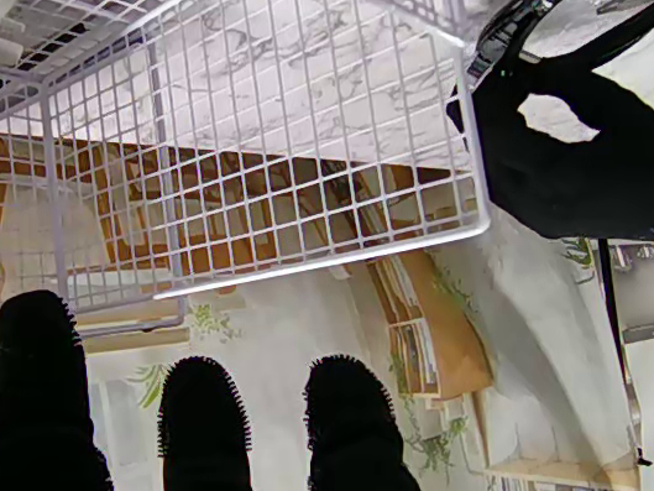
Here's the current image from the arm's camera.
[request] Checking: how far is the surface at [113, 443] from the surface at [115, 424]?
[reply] Just about 2.0 centimetres.
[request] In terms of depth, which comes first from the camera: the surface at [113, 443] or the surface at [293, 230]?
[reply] Pretty sure it's the surface at [113, 443].
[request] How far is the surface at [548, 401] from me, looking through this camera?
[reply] About 137.4 centimetres.
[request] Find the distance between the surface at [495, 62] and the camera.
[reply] Estimated at 40.1 centimetres.
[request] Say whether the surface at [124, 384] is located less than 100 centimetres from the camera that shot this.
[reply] Yep.
